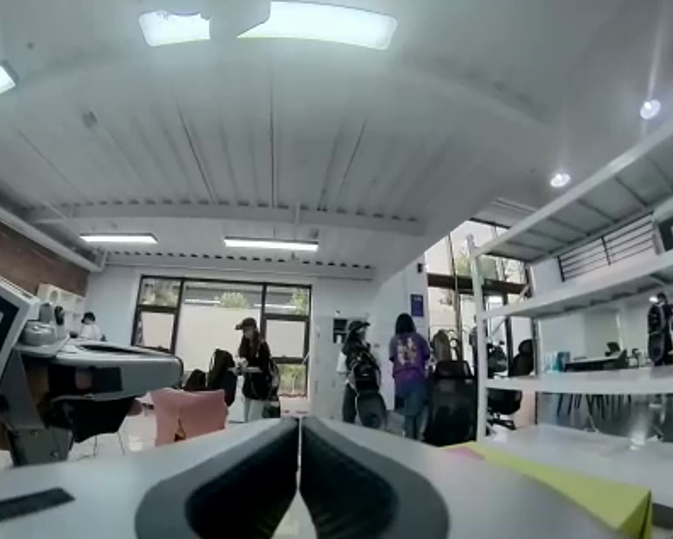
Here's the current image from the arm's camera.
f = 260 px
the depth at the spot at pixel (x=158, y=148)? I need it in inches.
76.6 inches.
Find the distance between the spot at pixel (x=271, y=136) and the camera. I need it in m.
2.012 metres.
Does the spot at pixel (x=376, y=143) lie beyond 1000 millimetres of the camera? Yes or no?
Yes.
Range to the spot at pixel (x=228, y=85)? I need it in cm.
151.2 centimetres.
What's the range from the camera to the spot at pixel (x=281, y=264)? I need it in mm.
4772 millimetres.
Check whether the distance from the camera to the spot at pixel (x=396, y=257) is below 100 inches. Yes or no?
No.
